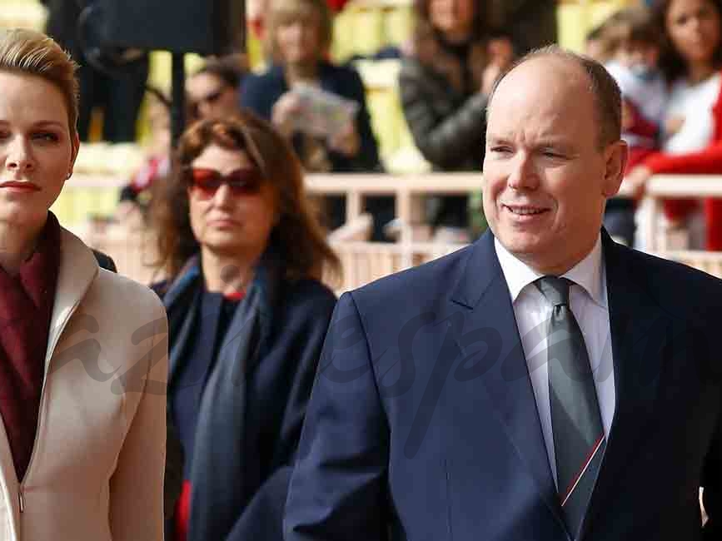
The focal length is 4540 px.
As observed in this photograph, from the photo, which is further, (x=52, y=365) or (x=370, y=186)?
(x=370, y=186)

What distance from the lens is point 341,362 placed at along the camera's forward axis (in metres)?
6.94

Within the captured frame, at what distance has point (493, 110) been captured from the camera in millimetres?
6890

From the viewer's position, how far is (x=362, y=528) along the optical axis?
6.84 metres

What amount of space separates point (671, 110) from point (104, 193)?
30.6ft

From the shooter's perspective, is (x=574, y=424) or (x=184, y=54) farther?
(x=184, y=54)

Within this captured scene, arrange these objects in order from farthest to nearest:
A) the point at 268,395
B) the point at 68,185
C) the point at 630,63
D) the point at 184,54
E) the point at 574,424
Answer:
the point at 68,185
the point at 630,63
the point at 184,54
the point at 268,395
the point at 574,424

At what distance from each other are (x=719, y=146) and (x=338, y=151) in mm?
2622

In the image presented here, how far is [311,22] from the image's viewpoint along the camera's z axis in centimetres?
1859

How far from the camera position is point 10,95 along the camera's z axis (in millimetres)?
6942

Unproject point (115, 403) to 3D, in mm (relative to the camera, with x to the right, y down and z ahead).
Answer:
(-377, 204, 6969)

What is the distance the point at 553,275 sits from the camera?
22.9 ft

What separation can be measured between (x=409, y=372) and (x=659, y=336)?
39 cm

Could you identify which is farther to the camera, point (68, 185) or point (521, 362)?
point (68, 185)

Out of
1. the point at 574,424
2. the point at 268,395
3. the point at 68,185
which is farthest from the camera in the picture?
the point at 68,185

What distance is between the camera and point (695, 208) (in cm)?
1682

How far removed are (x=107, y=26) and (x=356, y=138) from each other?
5.12 meters

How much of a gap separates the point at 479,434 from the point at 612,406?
206 mm

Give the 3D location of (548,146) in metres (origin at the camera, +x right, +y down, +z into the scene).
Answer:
(0.28, -0.19, 6.82)

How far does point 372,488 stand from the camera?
22.4 ft

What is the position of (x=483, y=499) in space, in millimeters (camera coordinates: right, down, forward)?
(182, 342, 6772)

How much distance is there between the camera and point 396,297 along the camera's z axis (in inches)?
278

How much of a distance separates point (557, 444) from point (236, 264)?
4.42 meters
